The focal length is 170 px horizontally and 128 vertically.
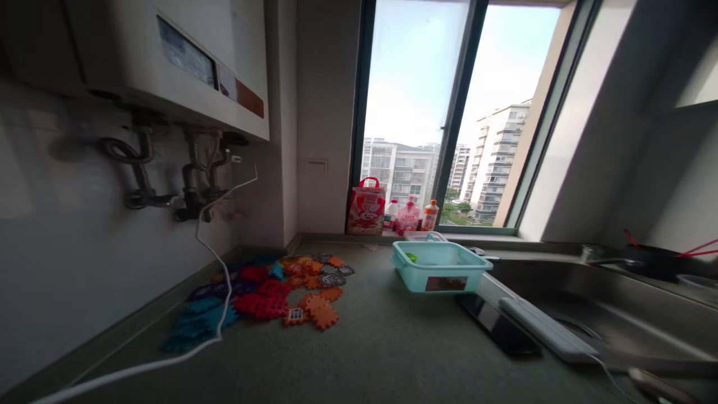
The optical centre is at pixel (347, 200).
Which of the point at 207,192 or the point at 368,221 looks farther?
the point at 368,221

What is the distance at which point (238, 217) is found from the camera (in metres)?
0.616

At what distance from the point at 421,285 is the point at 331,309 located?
0.253 m

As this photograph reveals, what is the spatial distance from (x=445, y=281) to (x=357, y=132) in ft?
2.652

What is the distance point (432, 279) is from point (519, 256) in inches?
23.24

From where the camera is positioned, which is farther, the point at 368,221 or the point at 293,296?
the point at 368,221

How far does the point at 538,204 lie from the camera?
2.785 feet

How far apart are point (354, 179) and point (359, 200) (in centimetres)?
21.8

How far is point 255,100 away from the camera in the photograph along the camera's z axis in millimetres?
426

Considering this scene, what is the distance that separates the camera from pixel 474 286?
49.9cm

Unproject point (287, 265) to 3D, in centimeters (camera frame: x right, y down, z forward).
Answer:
(-19.8, 28.8, 57.4)

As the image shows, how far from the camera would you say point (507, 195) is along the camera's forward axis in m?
1.012

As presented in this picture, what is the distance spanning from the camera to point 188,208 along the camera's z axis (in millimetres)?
419

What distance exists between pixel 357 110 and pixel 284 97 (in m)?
0.334

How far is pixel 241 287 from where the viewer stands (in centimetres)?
47.0

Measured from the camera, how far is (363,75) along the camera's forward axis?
73.1cm

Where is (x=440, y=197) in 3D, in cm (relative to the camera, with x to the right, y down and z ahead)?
(47.0, -1.4, 87.8)

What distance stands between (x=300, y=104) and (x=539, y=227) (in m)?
1.306

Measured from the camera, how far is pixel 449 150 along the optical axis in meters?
0.812

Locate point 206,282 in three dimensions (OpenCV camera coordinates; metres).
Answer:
(-0.408, 0.317, 0.500)
